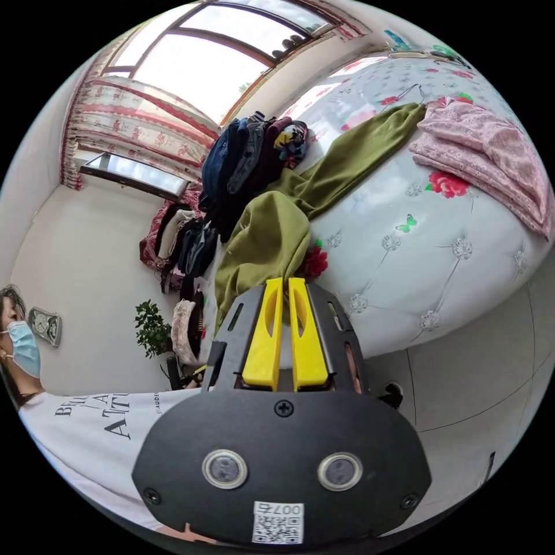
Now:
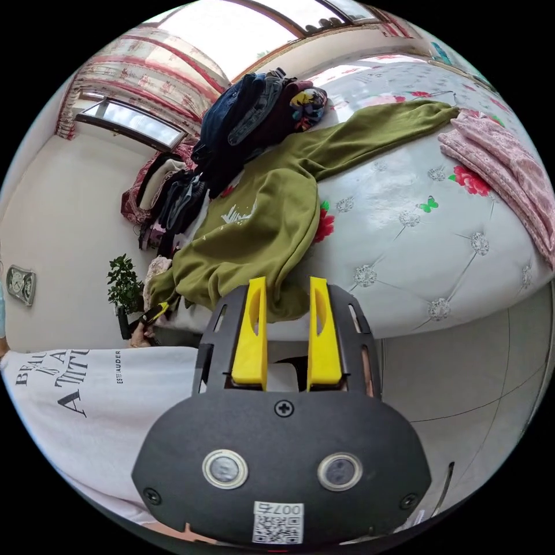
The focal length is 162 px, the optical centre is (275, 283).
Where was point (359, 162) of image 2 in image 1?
[342, 196]
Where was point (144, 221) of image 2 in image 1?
[164, 266]
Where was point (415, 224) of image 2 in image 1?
[397, 246]
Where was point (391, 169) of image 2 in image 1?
[371, 195]
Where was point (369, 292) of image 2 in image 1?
[363, 317]
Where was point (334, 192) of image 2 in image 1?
[324, 229]
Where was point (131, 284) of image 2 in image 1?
[158, 327]
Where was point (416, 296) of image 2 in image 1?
[405, 313]
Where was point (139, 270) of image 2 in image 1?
[164, 314]
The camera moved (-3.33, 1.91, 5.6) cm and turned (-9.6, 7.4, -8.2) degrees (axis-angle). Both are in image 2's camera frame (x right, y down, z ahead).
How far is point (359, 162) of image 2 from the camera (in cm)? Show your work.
Match in image 1: (342, 196)
Lens distortion: too large to triangulate
Estimated depth ≈ 28.3 cm
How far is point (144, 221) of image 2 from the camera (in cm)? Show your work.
Match in image 1: (164, 266)
Lens distortion: too large to triangulate
Estimated depth ≈ 129.9 cm
